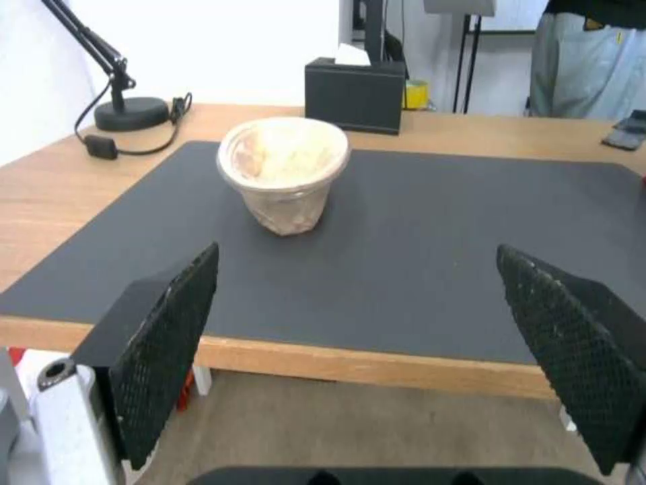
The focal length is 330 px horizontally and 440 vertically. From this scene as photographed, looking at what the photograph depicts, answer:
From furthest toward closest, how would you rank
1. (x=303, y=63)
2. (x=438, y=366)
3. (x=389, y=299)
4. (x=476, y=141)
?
(x=303, y=63) > (x=476, y=141) > (x=389, y=299) > (x=438, y=366)

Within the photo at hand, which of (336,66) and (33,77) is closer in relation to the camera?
(336,66)

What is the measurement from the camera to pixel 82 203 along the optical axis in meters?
0.425

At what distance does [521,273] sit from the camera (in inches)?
4.03

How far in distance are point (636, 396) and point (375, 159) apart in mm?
506

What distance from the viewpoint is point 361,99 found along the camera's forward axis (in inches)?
25.57

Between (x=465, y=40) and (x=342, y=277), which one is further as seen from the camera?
(x=465, y=40)

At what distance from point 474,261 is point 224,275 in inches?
9.87

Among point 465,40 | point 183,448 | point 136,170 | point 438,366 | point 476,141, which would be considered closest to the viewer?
point 438,366

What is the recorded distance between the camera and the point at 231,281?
1.016 feet

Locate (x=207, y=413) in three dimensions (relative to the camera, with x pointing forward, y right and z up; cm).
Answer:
(112.1, -39.9, -44.3)

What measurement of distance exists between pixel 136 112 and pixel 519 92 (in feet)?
8.856

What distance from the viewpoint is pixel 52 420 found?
0.061m

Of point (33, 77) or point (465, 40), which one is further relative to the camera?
point (465, 40)

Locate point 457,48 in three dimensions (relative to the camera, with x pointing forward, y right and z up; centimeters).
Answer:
(248.7, 102.9, 111.5)

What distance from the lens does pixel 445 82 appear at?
260.6 centimetres

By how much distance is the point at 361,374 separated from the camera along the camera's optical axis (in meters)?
0.251

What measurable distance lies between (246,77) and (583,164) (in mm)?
720

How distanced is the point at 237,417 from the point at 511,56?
2.588m

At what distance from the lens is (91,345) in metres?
0.073

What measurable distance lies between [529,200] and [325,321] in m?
0.337

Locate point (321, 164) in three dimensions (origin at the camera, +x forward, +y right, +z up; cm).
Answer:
(41.7, -0.2, 7.5)

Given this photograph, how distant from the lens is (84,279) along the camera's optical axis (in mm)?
306
